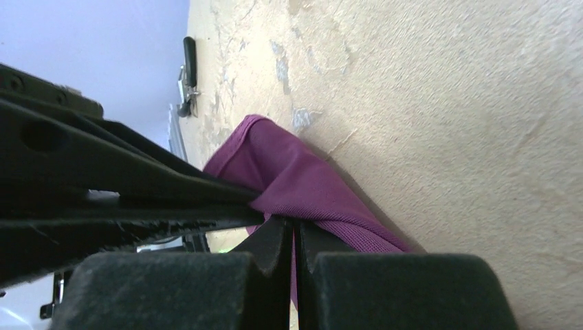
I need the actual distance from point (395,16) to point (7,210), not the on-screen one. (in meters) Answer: I get 0.126 m.
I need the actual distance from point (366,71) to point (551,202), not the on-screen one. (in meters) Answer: I get 0.074 m.
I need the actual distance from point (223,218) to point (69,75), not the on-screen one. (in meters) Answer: I get 0.483 m.
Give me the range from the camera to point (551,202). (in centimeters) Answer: Depth: 6.7 cm.
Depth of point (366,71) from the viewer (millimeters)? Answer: I'd say 116 mm.
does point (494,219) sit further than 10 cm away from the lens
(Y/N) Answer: N.
